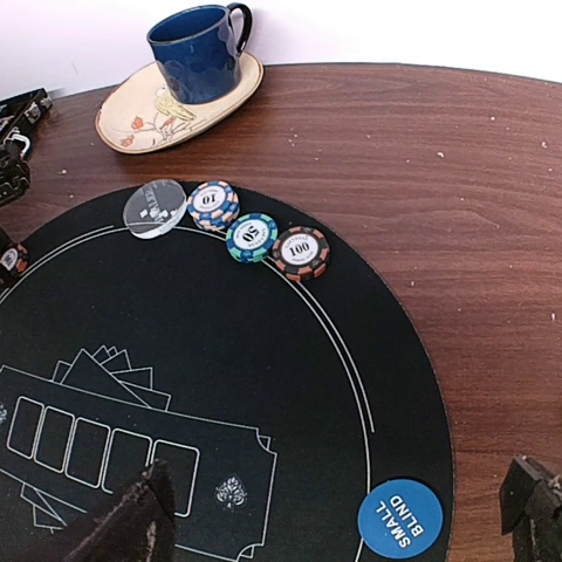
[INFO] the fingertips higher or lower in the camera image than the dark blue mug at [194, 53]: lower
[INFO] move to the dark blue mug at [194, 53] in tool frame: 138 millimeters left, 155 millimeters up, 323 millimeters forward
